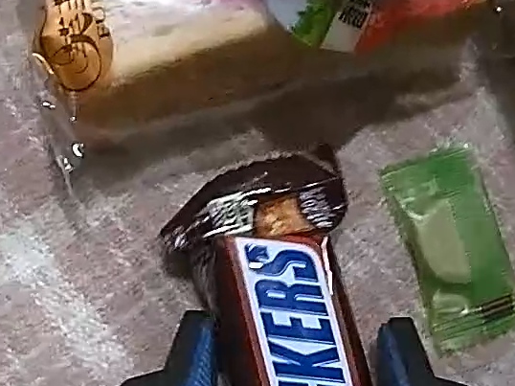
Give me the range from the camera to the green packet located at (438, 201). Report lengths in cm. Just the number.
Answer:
13.7
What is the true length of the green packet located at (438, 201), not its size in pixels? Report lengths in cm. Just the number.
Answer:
4.6
